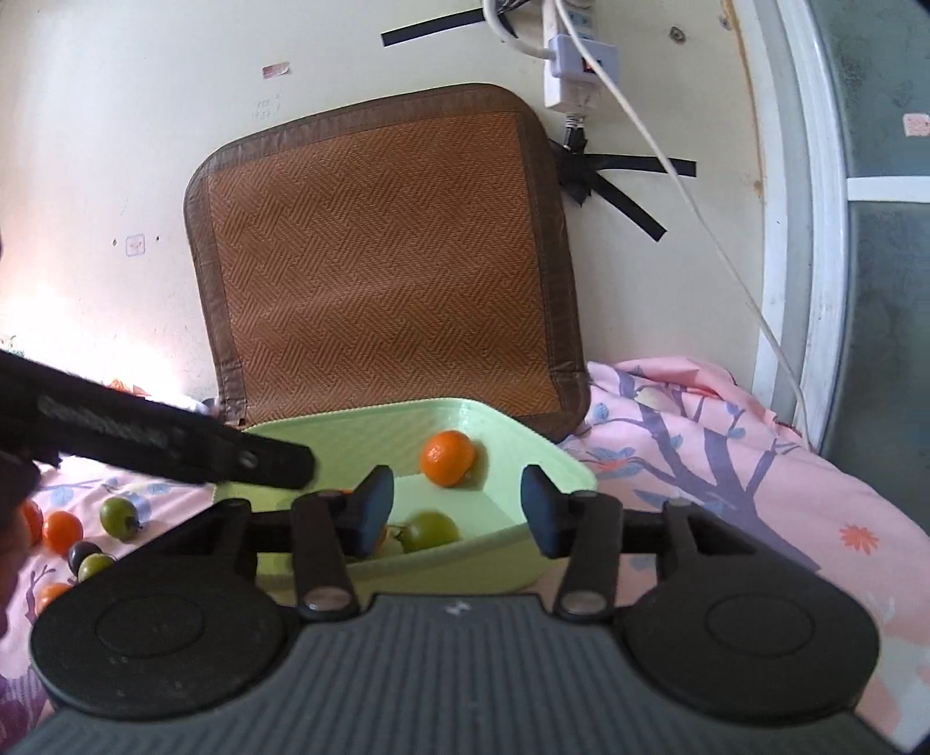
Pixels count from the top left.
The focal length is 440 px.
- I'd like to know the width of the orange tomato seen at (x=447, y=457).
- 3 cm
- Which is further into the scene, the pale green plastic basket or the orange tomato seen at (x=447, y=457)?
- The orange tomato
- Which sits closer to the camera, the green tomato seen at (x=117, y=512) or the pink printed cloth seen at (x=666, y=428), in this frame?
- The green tomato
